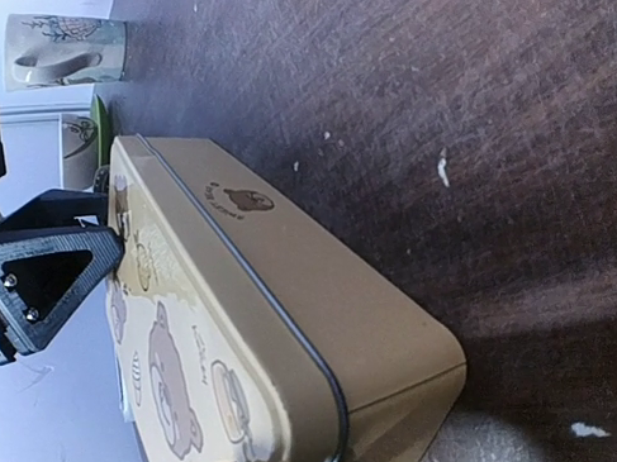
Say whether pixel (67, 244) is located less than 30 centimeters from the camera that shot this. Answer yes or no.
Yes
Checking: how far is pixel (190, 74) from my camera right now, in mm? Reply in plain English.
The distance between the lens and pixel (190, 74) is 244 millimeters.
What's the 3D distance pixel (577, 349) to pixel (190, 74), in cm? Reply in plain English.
The estimated distance from pixel (190, 74) to pixel (577, 349) is 24.3 centimeters.
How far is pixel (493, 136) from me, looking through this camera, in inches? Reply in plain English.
Measured from the camera, pixel (493, 136) is 3.5 inches away.
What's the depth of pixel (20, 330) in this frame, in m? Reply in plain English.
Looking through the camera, pixel (20, 330) is about 0.181 meters away.
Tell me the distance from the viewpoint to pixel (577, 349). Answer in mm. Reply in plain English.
Along the camera's viewing axis, pixel (577, 349) is 74 millimeters out.
